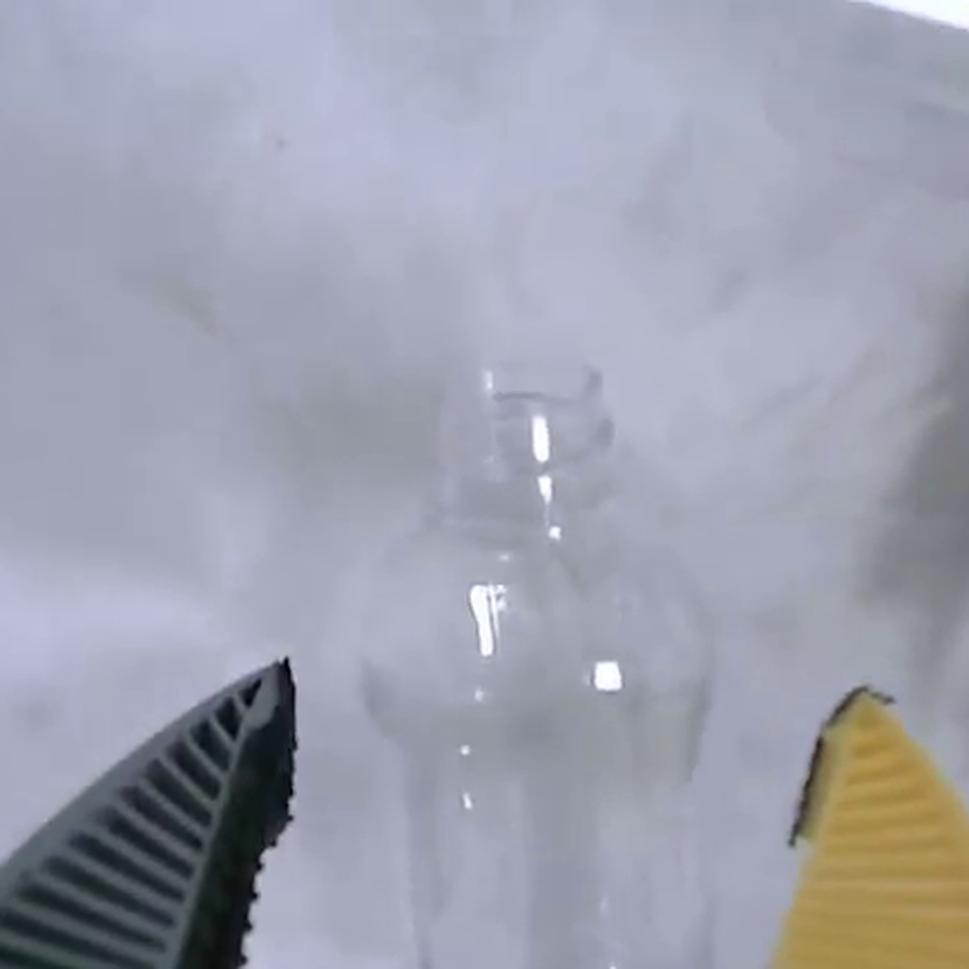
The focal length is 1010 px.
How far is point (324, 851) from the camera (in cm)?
15.6
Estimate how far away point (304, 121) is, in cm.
11.7
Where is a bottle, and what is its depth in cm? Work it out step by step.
Pixel: (534, 648)
Opposite edges: (371, 716), (702, 716)
Size in pixels = 702 - 371 = 331 px
Physical size ≈ 4.8 cm
Depth = focal length * physical size / size in pixels = 1010 * 4.8 / 331 = 14.6 cm
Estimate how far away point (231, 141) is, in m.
0.12
